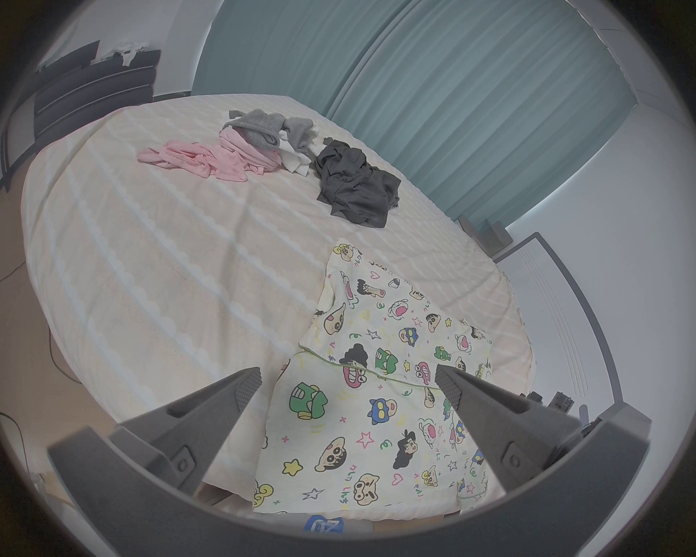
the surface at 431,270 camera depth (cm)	57.2
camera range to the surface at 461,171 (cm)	119.5
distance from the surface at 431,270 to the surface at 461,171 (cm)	118.6
